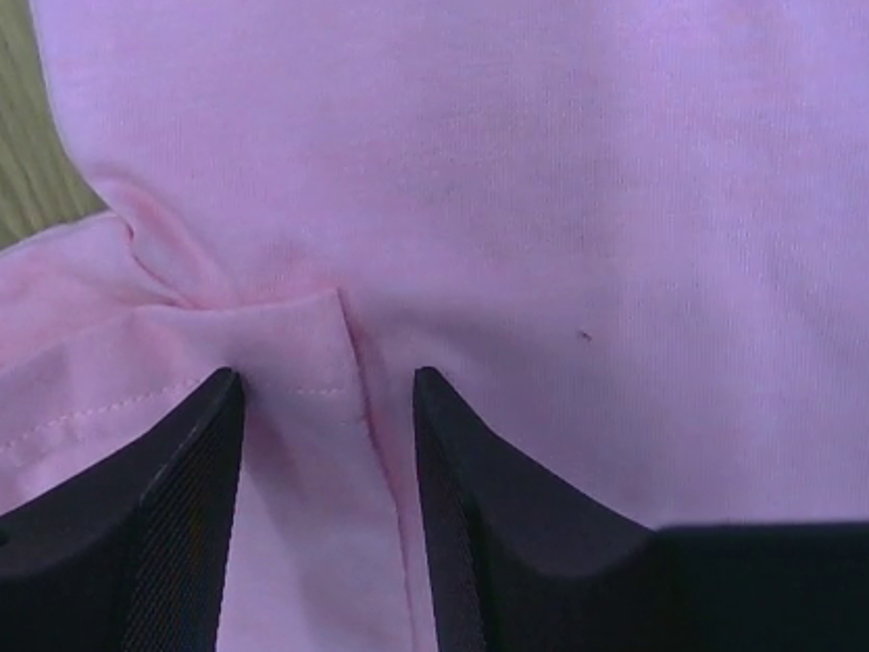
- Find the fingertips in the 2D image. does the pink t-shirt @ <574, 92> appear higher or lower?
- In the 2D image, the pink t-shirt @ <574, 92> appears higher than the fingertips.
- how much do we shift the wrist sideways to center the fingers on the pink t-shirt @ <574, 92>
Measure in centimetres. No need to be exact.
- 4 centimetres to the right or so.
